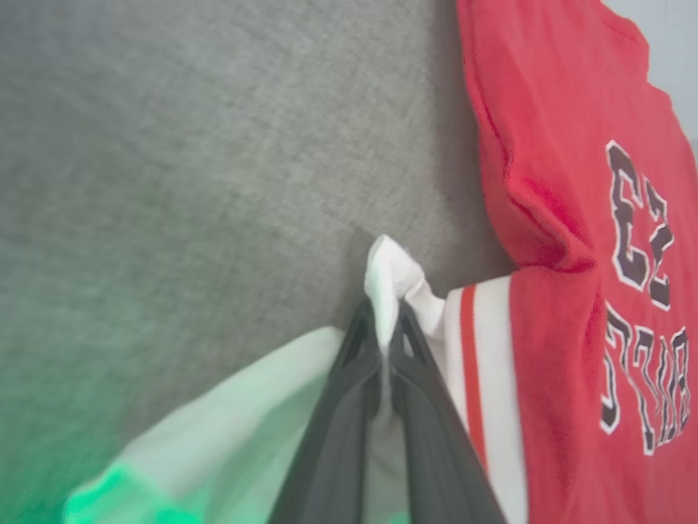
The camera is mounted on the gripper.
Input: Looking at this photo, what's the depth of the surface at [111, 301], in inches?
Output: Roughly 3.1 in.
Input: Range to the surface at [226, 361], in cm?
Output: Roughly 8.7 cm.
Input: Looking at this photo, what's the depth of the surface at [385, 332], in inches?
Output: Roughly 3.3 in.
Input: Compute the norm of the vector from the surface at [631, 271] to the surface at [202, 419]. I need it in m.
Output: Roughly 0.196 m.
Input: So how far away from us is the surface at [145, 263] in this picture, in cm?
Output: Roughly 8.1 cm.
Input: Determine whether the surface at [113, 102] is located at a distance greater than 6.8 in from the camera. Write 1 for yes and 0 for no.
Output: 0
